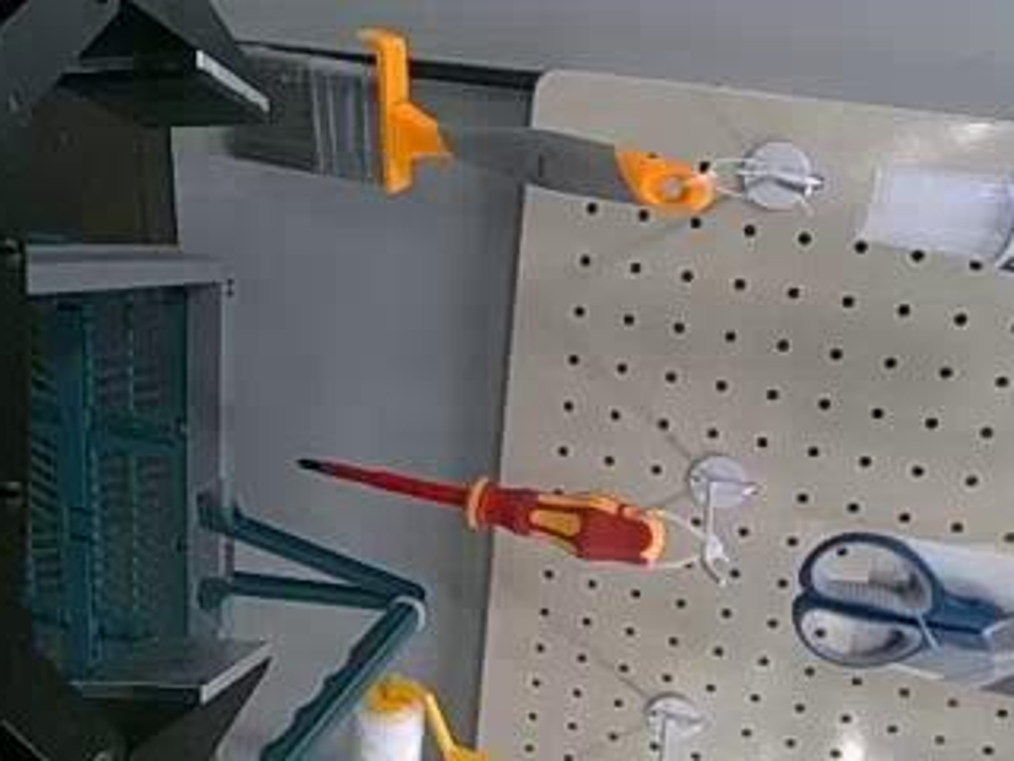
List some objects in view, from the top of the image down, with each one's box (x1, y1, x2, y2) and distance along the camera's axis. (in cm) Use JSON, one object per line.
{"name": "teal plastic basket", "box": [25, 289, 187, 675], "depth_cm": 35.7}
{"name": "white hook", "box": [650, 457, 760, 587], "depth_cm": 40.3}
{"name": "red screwdriver", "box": [298, 460, 665, 568], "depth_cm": 33.3}
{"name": "white hook", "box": [643, 691, 703, 761], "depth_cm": 45.4}

